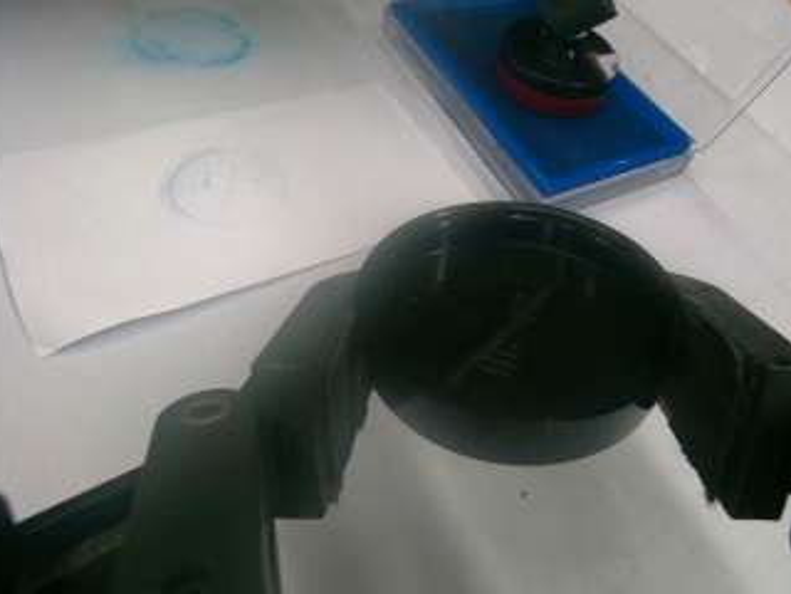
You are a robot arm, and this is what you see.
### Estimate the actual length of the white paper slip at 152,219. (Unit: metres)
0.148

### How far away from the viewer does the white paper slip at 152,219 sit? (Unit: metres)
0.180

